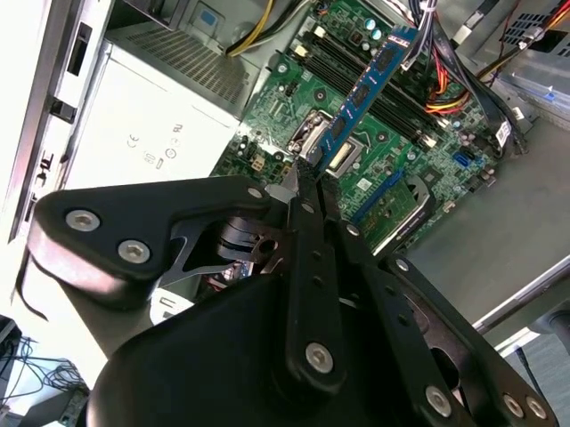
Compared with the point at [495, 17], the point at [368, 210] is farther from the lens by 3 inches.
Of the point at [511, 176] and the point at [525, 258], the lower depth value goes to the point at [525, 258].
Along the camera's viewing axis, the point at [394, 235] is 13 inches out.
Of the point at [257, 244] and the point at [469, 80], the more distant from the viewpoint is the point at [469, 80].
